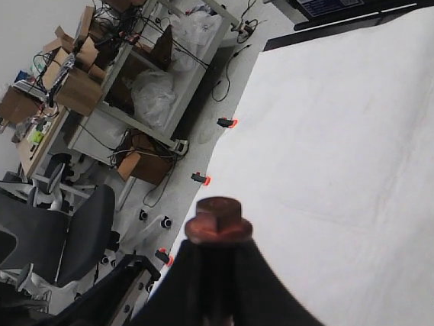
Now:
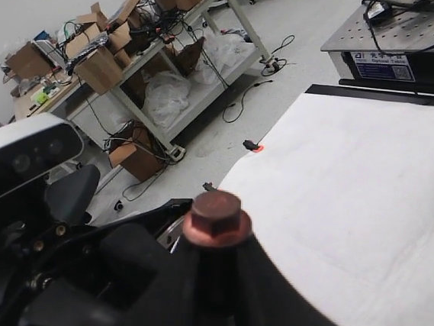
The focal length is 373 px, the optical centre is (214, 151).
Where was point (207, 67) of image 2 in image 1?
[182, 54]
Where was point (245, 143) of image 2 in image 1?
[219, 121]
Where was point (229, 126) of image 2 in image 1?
[222, 104]
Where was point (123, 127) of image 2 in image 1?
[123, 139]
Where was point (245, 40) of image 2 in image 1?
[211, 13]
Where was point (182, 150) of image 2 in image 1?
[185, 143]
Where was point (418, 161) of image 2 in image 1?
[381, 86]
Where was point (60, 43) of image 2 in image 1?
[37, 78]
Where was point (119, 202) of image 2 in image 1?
[142, 211]
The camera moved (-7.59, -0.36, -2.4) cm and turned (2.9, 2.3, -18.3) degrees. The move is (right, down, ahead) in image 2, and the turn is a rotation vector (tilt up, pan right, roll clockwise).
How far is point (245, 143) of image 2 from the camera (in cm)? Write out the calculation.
In image 1: (219, 121)
Lens distortion: small
Without the rotation = (219, 121) rotated by (-2.9, -2.3, 18.3) degrees = (210, 140)
Disparity in x = 210 − 245 = -35 px
Pixels from centre = 210 − 214 = -4 px
Depth = (focal length × move right − pixels from centre × move ahead) ÷ disparity = (373 × (-7.59) − (-4) × (-2.4)) ÷ (-35) = (-2831.07 − 9.6) ÷ (-35) = -2840.67 ÷ (-35) = 81.2 cm
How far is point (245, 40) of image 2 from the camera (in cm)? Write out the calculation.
In image 1: (211, 13)
Lens distortion: small
Without the rotation = (211, 13) rotated by (-2.9, -2.3, 18.3) degrees = (236, 37)
Disparity in x = 236 − 245 = -9 px, too small to triangulate
Depth ≈ 286.3 cm
